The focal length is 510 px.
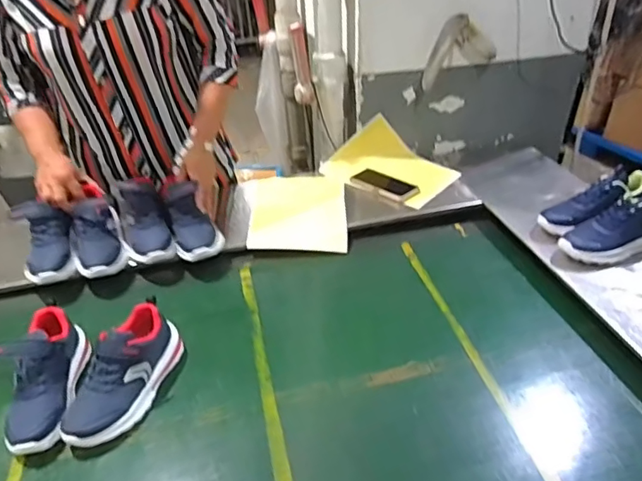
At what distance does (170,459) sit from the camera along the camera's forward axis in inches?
26.44

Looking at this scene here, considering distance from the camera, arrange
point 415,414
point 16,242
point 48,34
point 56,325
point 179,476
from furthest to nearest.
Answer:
point 16,242
point 48,34
point 56,325
point 415,414
point 179,476

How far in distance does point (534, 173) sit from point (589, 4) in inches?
15.53

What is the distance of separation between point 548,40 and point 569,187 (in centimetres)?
32.9

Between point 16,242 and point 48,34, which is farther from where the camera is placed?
point 16,242

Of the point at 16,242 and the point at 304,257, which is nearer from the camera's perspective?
the point at 304,257

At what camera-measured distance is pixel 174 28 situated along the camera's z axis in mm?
1057

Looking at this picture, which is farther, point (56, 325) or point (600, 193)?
point (600, 193)

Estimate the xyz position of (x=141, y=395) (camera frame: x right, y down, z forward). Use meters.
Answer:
(-0.262, 0.229, 0.730)

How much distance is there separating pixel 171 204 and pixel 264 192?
24.0 cm

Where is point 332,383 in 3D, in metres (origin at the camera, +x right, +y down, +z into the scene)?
(0.019, 0.229, 0.784)

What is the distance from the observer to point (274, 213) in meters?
1.15

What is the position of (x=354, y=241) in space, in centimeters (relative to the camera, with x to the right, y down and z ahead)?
(7.3, 0.6, 109.0)

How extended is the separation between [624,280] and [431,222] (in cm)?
41.2

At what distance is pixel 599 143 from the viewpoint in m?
2.40

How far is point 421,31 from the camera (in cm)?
116.6

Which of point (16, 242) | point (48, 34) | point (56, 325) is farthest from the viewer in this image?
point (16, 242)

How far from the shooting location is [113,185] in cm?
114.4

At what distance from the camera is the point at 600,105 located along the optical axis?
2.46m

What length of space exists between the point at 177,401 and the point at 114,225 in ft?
1.39

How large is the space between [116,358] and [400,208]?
2.287 ft

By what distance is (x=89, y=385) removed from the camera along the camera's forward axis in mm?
714

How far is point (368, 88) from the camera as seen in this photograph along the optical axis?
1.22m
